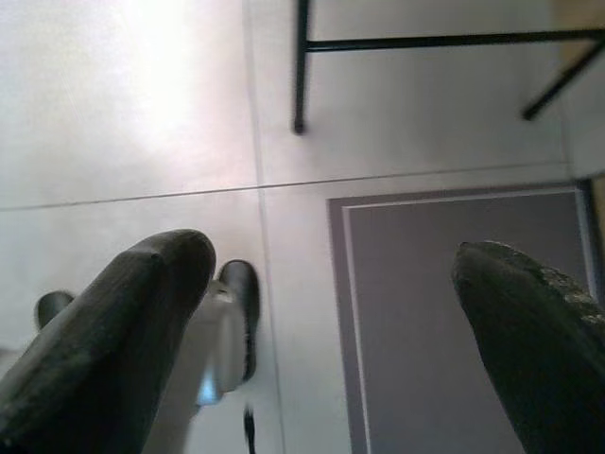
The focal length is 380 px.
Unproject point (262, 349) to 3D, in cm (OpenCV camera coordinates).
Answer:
(-6.5, 20.3, 61.2)

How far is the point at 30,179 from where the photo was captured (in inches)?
24.82

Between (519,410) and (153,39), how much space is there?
73.3cm

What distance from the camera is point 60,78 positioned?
640 mm

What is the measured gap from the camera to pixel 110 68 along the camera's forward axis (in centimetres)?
64.3

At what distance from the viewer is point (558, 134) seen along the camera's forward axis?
0.651 m

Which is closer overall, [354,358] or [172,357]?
[172,357]

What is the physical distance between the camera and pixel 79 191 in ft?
2.061

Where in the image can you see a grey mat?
[454,313]

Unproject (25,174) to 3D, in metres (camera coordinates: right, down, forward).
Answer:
(-0.460, -0.080, 0.631)

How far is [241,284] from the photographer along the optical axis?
1.976 feet

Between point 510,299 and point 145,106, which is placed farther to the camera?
point 145,106

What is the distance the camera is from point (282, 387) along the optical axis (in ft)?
2.001

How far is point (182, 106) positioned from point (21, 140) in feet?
0.897

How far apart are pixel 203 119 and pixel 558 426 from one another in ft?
2.118

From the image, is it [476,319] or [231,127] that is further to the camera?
[231,127]

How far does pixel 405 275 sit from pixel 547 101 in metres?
0.373

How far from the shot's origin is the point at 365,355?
0.616 metres
